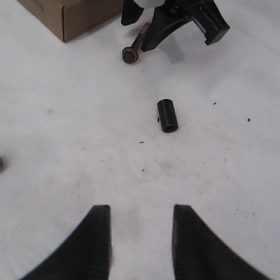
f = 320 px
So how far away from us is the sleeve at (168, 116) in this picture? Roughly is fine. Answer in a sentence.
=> The sleeve at (168, 116) appears at a camera distance of 339 millimeters.
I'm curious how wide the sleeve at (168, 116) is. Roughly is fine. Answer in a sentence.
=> The width of the sleeve at (168, 116) is 19 millimeters.
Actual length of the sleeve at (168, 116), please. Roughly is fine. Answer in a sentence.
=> In the real world, the longest dimension of the sleeve at (168, 116) is about 36 millimeters.
